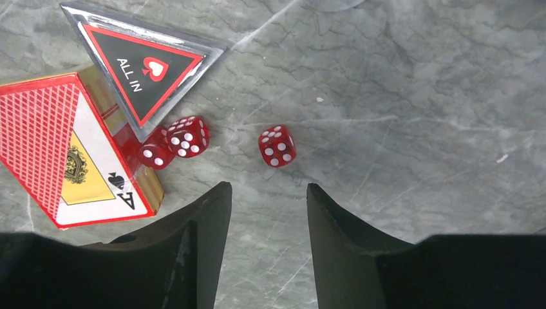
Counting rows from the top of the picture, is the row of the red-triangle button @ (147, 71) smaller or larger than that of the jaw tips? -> smaller
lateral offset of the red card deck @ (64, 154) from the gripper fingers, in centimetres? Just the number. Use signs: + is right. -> -10.8
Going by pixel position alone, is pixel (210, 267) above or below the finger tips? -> below
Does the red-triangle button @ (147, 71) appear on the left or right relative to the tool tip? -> left
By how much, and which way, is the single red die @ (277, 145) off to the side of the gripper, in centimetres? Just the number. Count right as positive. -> 0.6
